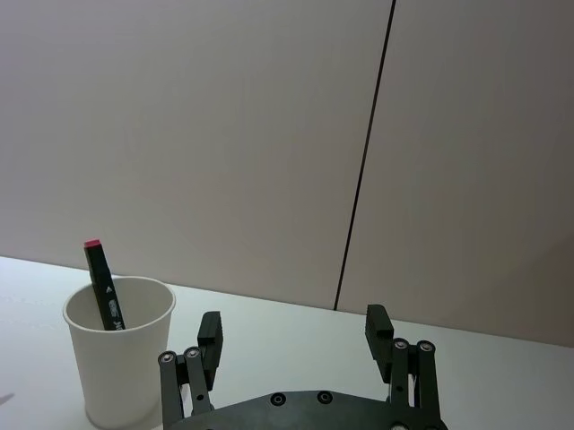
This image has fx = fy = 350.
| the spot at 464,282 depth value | 19.7 inches. |
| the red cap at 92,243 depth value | 12.5 inches. |
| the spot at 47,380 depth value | 13.9 inches. |
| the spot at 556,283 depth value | 19.0 inches. |
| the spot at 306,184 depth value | 19.0 inches. |
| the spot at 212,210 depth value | 20.0 inches. |
